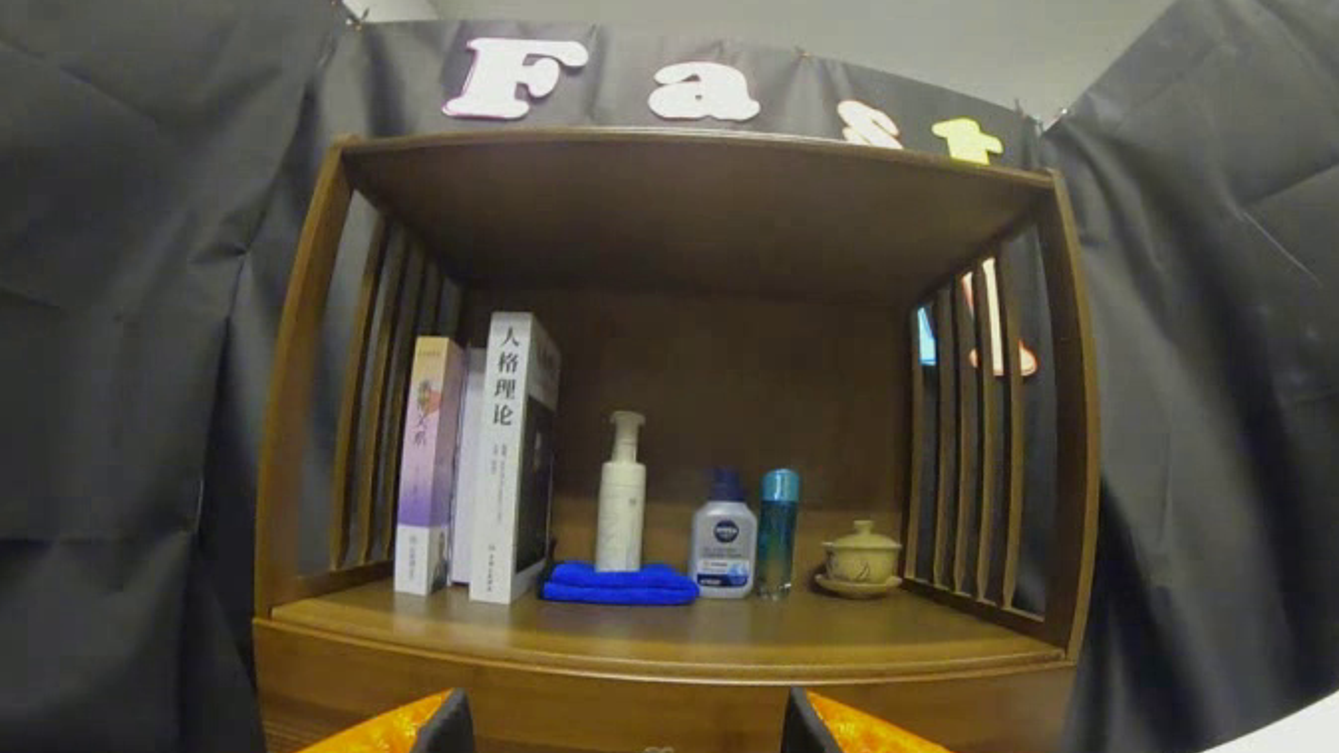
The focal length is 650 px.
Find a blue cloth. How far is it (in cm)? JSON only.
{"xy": [618, 585], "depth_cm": 54.4}
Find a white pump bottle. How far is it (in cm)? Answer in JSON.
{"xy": [624, 493], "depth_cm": 61.4}
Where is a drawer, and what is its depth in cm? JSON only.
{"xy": [573, 716], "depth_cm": 34.5}
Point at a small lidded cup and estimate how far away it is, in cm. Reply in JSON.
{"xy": [861, 557], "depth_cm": 60.3}
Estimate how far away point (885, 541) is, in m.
0.611
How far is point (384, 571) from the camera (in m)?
0.532
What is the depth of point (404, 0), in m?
1.337
